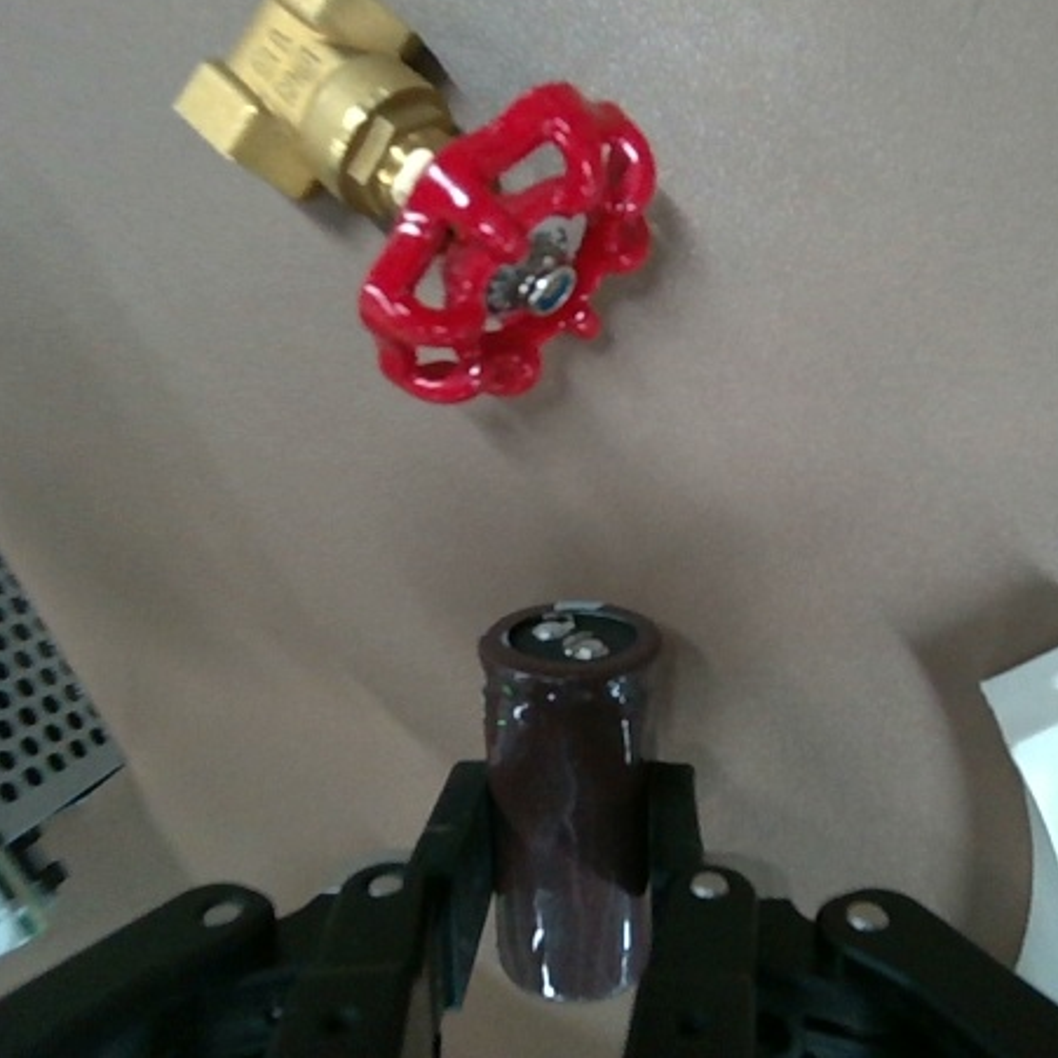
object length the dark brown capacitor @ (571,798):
6.6 centimeters
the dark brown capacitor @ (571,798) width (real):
2.4 centimeters
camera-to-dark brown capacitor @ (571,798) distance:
14.3 centimeters
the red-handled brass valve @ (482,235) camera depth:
11.7 centimeters
